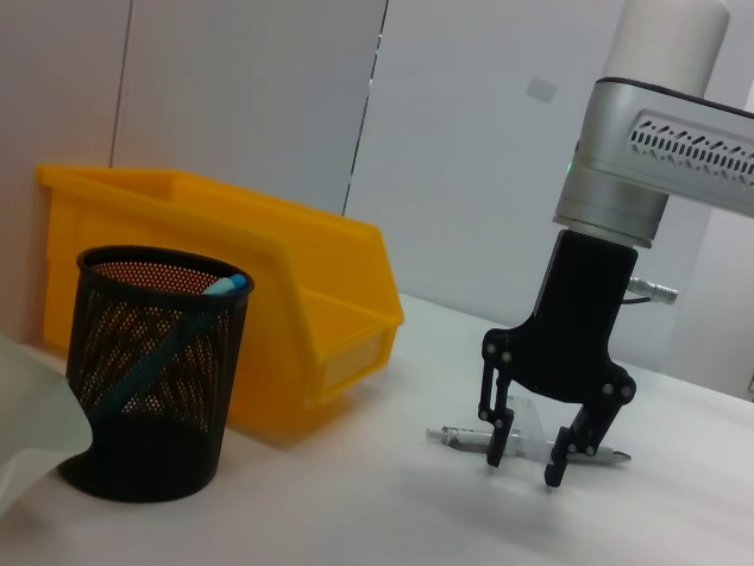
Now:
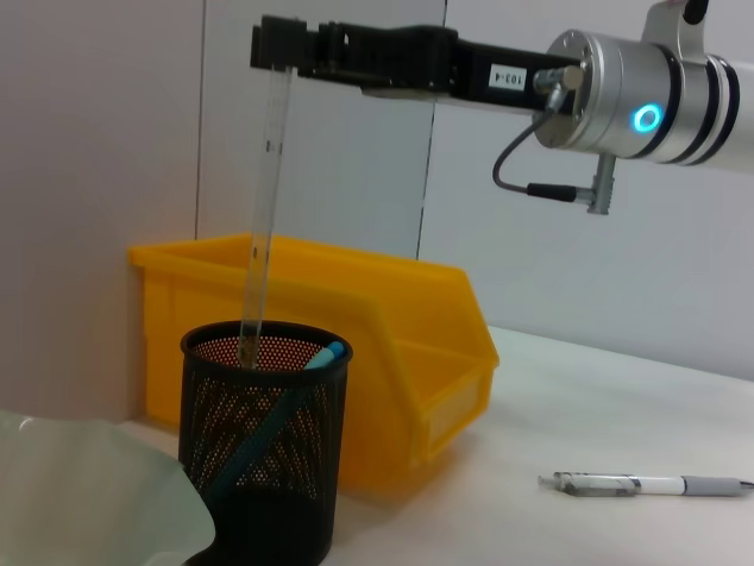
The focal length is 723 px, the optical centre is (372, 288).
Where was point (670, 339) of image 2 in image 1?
hidden
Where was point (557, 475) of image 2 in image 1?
[444, 429]
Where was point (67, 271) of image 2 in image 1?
out of view
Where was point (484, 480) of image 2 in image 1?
[375, 430]
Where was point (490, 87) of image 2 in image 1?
moved
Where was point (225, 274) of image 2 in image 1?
[135, 201]
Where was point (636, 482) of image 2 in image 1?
[518, 440]
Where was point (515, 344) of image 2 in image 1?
[425, 312]
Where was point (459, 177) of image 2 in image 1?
[390, 145]
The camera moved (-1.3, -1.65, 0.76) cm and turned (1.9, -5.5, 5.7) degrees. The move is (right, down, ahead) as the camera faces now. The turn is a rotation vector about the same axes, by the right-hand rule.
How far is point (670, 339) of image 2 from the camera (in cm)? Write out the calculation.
Same point in image 1: hidden, so can't triangulate
Depth ≈ 78.0 cm
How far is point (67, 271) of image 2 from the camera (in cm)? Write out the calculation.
Same point in image 1: out of view, so can't triangulate
Depth ≈ 43.4 cm
